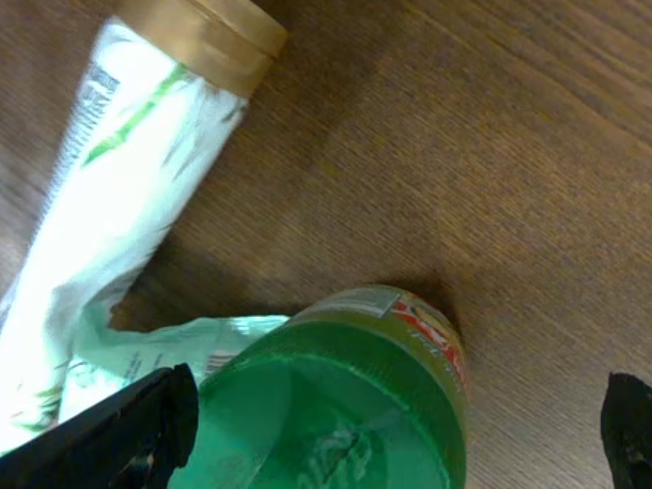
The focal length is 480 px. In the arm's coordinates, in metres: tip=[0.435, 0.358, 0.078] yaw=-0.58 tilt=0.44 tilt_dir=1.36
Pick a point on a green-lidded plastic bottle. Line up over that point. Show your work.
Green-lidded plastic bottle: at (331, 407)
Spot straight below the gripper: (387, 398)
Error right in the image ≈ -0.010 m
Error up in the image ≈ -0.001 m
Image right, in the arm's axes = (cos(yaw), sin(yaw)) = (cos(-0.58), sin(-0.58)) = (0.836, -0.548)
Image up, in the arm's axes = (-sin(yaw), cos(yaw)) = (0.548, 0.836)
Move = error right × image right + error up × image up = -0.010 × (0.836, -0.548) + (-0.001) × (0.548, 0.836) = (-0.009, 0.005) m
Target = tip + move = (0.435, 0.358) + (-0.009, 0.005) = (0.426, 0.363) m
Distance to move = √((-0.009)² + 0.005²) = 0.010 m
Already lined up (within 0.02 m)? 0.010 < 0.02, so yes
